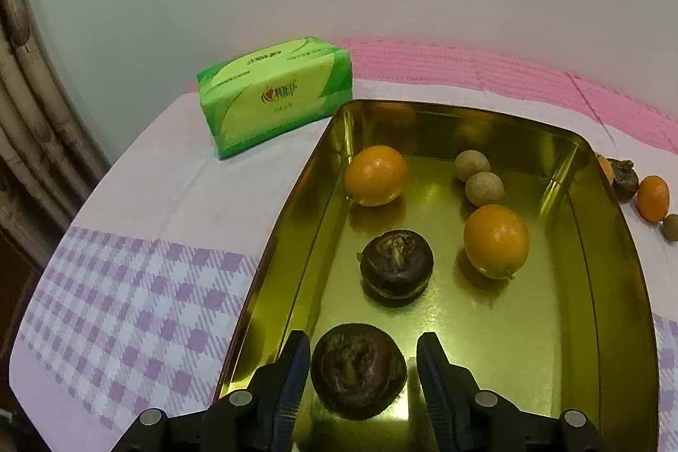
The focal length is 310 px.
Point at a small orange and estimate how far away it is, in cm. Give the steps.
Position in the image: (375, 177)
Opposite edges: (349, 194), (403, 158)
Size in pixels = sqrt((403 - 349)^2 + (194 - 158)^2) = 65 px
Physical size ≈ 3.9 cm
Distance = focal length * physical size / size in pixels = 310 * 3.9 / 65 = 18.6 cm
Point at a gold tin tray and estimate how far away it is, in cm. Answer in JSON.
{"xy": [560, 336], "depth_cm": 14.0}
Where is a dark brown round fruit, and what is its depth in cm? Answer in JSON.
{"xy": [358, 371], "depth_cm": 11.7}
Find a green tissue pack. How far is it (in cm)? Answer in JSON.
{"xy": [266, 93], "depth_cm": 21.6}
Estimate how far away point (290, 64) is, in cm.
21.5
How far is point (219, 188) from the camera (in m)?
0.22
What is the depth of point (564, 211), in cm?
18.5
